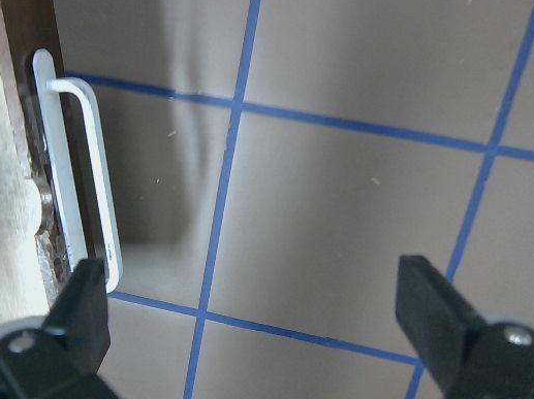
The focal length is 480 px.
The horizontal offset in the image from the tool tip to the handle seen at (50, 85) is 12.7 centimeters to the left.
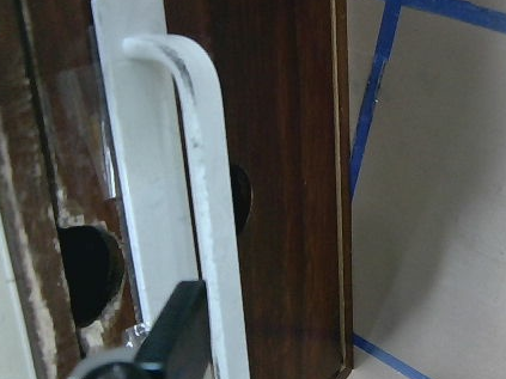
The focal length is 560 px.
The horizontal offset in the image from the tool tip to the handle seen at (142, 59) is 7.8 centimeters to the left.
